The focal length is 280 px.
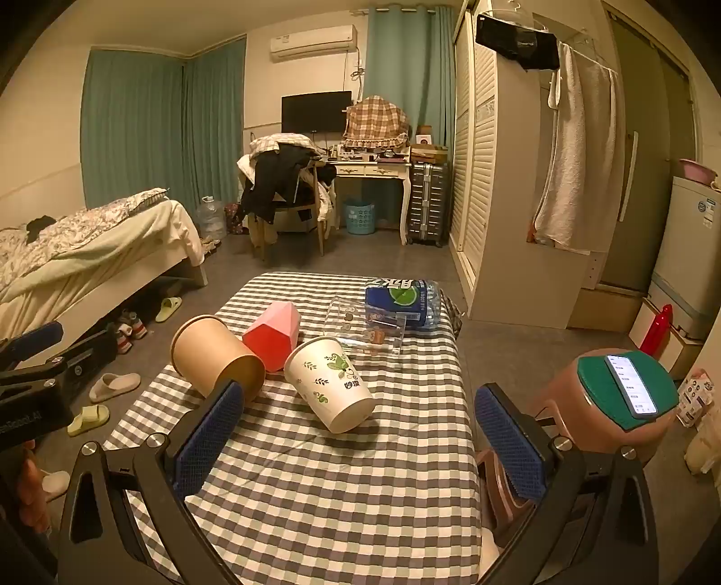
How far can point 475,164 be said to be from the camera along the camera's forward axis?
4.967ft

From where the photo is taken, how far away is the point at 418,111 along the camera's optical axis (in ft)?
6.903

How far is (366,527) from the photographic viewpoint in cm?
16.6

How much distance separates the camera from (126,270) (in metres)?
0.997

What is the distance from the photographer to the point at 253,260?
2.026m

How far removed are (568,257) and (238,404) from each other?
1453mm

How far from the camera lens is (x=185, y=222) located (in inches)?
53.31

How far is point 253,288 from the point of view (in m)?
0.526

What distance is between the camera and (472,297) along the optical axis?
1323mm

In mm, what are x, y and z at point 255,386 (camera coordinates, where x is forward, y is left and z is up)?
(283, 116, -93)

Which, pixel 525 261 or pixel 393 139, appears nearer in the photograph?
pixel 525 261

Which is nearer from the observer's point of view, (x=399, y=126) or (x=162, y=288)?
(x=162, y=288)

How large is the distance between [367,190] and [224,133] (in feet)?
6.388

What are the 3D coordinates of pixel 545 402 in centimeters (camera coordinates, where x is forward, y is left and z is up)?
(43.5, -36.3, -19.7)

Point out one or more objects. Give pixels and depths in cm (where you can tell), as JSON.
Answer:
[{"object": "brown stool", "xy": [604, 405]}, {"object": "phone", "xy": [631, 383]}, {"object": "white paper cup", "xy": [331, 383], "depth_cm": 24.2}, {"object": "clear cup", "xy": [367, 331]}]

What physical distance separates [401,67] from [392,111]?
20.94 inches

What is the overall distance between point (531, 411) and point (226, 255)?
91.40 inches

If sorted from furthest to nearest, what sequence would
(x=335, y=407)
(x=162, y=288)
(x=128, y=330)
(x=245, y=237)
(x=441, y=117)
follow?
(x=245, y=237)
(x=441, y=117)
(x=162, y=288)
(x=128, y=330)
(x=335, y=407)
